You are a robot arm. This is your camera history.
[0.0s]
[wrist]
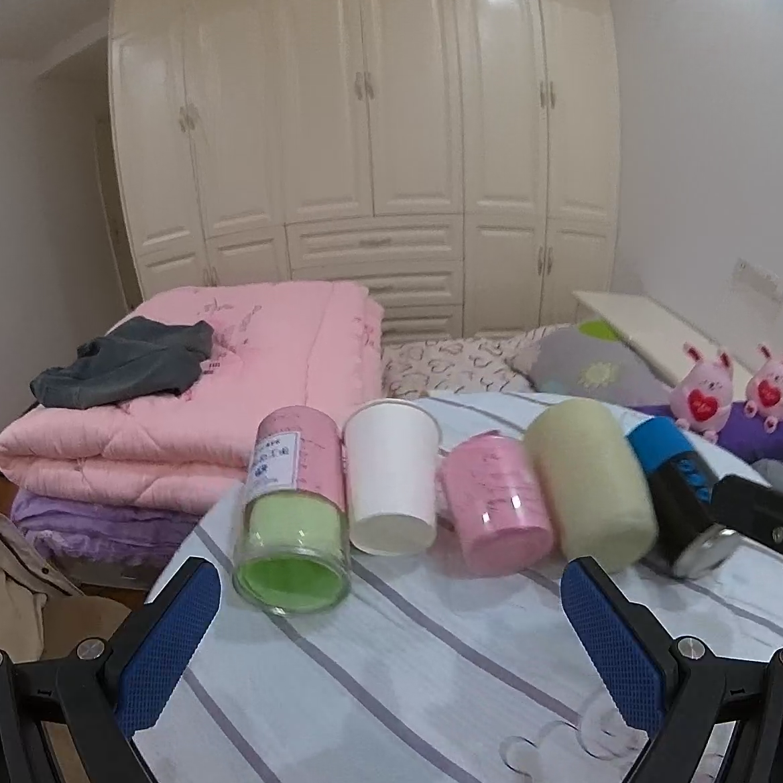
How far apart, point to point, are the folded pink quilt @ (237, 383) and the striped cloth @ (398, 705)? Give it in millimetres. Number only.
748
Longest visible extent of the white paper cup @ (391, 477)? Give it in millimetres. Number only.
104
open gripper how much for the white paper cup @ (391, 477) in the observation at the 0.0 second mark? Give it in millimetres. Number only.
57
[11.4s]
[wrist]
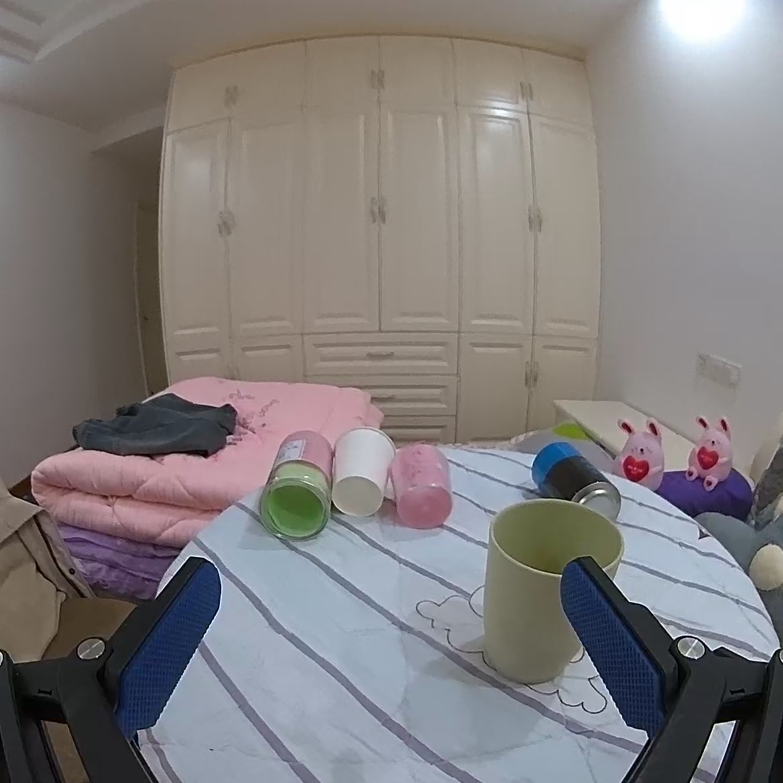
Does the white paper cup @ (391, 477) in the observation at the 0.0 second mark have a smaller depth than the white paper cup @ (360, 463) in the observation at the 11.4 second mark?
Yes
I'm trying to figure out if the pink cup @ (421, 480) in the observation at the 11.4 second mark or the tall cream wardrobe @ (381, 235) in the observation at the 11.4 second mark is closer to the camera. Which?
pink cup
